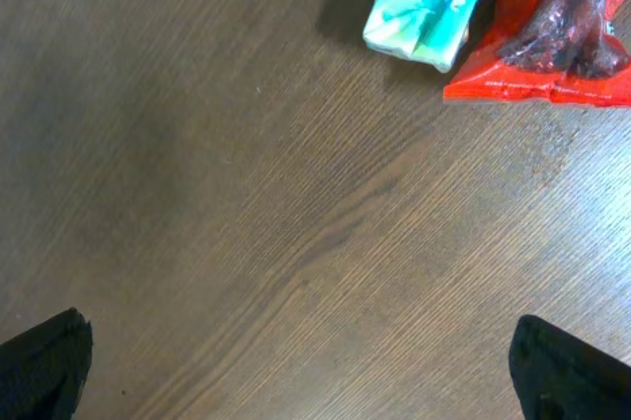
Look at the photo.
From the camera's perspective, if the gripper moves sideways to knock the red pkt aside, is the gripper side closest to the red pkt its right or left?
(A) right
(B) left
A
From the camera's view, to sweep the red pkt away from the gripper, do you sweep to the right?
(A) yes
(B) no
A
